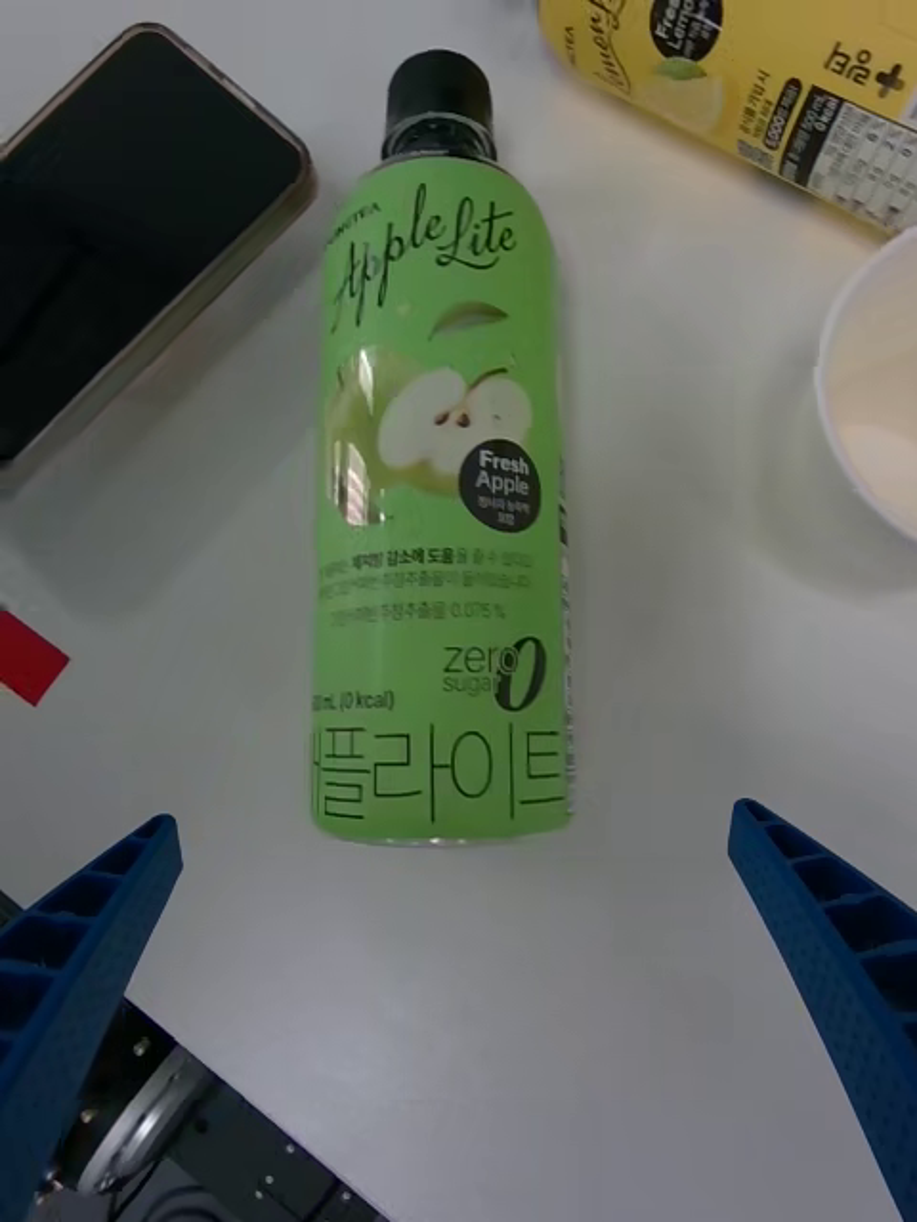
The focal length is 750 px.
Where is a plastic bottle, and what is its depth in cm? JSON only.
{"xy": [442, 497], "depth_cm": 16.3}
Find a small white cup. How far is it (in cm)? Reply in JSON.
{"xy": [870, 413], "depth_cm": 21.8}
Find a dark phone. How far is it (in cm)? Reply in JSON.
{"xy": [123, 220], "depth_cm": 21.4}
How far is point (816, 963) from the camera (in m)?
0.106
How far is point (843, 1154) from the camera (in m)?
0.190
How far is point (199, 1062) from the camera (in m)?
0.215
